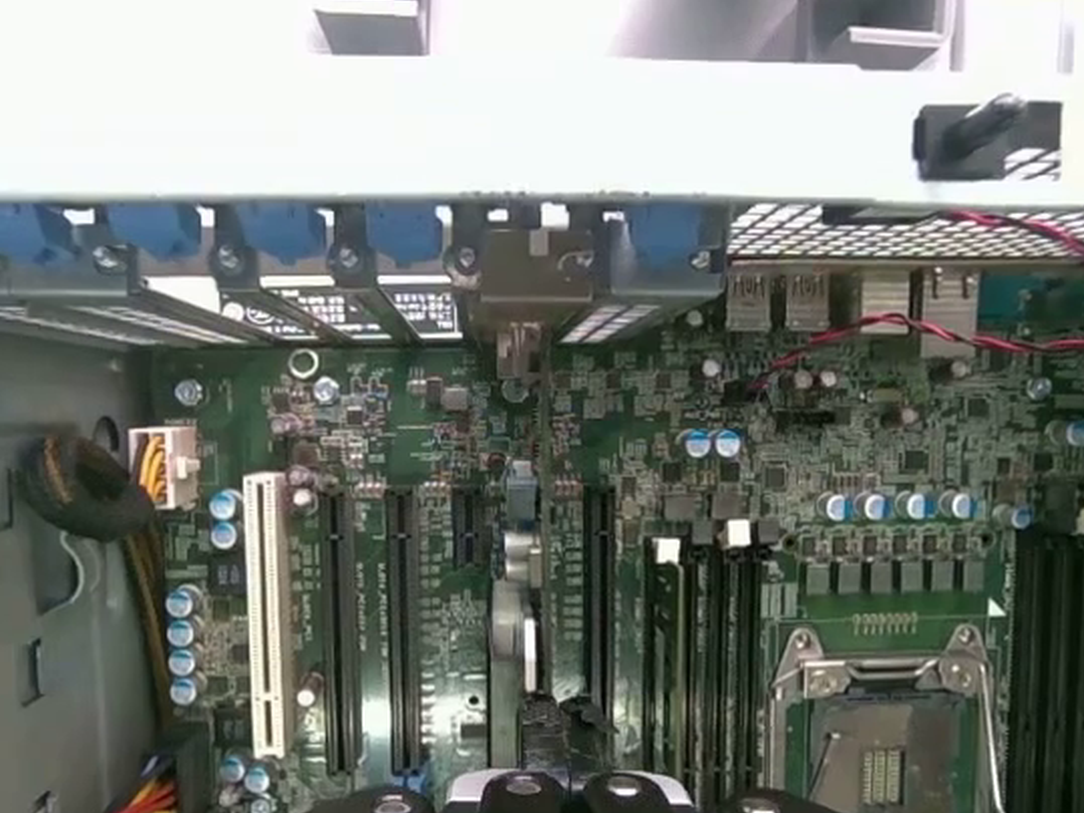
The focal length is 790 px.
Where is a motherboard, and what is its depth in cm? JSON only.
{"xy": [668, 528], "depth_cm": 25.2}
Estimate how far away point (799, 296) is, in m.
0.234
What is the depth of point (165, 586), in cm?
24.5
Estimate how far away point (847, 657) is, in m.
0.258
